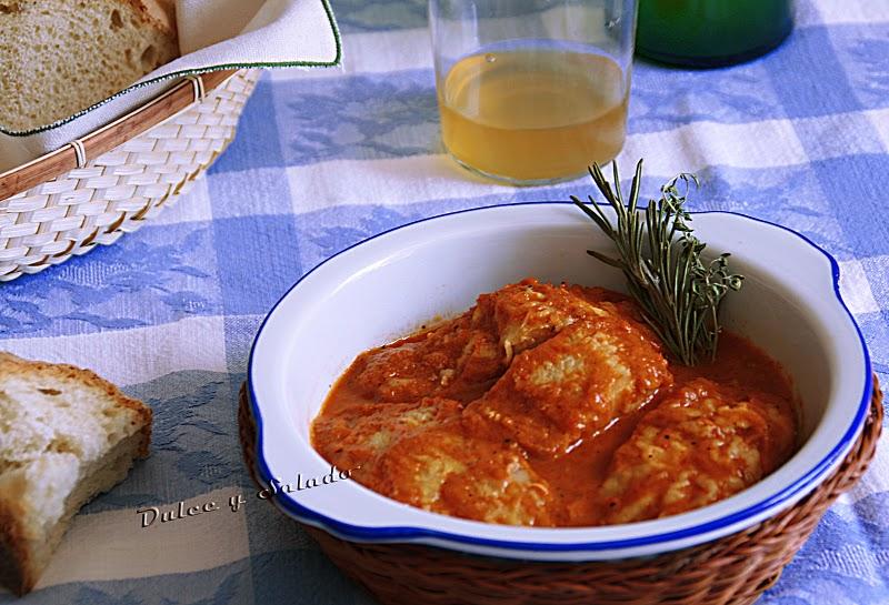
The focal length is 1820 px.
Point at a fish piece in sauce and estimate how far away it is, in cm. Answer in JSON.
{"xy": [572, 386], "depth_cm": 53.0}
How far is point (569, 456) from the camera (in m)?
0.525
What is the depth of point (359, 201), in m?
0.747
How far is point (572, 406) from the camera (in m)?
0.527
